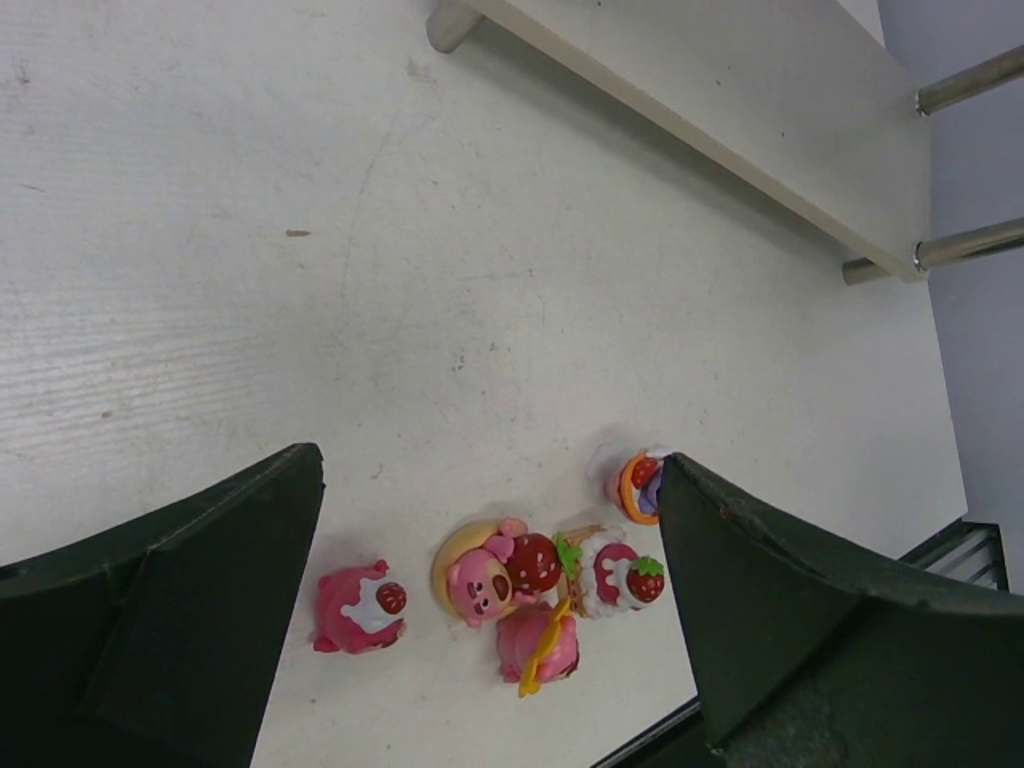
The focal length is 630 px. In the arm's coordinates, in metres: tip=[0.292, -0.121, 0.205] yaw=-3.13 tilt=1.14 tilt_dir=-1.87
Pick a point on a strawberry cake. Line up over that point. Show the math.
Strawberry cake: at (615, 573)
Where the gripper would land: (283, 474)
Gap right in the image ≈ 0.175 m
Gap up in the image ≈ -0.052 m
Image right, in the arm's axes = (cos(yaw), sin(yaw)) = (cos(-3.13), sin(-3.13)) = (-1.000, -0.012)
Image up, in the arm's axes = (-sin(yaw), cos(yaw)) = (0.012, -1.000)
Move = gap right * image right + gap up * image up = 0.175 * (-1.000, -0.012) + (-0.052) * (0.012, -1.000) = (-0.176, 0.050) m
Target = tip + move = (0.292, -0.121) + (-0.176, 0.050) = (0.116, -0.071) m
Length of the move = sqrt((-0.176)^2 + 0.050^2) = 0.183 m
Lined up already (within 0.02 m)? 0.183 >= 0.02, so no
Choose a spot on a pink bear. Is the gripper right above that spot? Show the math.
Pink bear: at (485, 576)
Where the gripper would land: (283, 474)
Gap right in the image ≈ 0.096 m
Gap up in the image ≈ -0.050 m
Image right, in the arm's axes = (cos(yaw), sin(yaw)) = (cos(-3.13), sin(-3.13)) = (-1.000, -0.012)
Image up, in the arm's axes = (-sin(yaw), cos(yaw)) = (0.012, -1.000)
Move = gap right * image right + gap up * image up = 0.096 * (-1.000, -0.012) + (-0.050) * (0.012, -1.000) = (-0.097, 0.049) m
Target = tip + move = (0.292, -0.121) + (-0.097, 0.049) = (0.195, -0.072) m
Length of the move = sqrt((-0.097)^2 + 0.049^2) = 0.109 m
Lined up (within 0.02 m)? 0.109 >= 0.02, so no
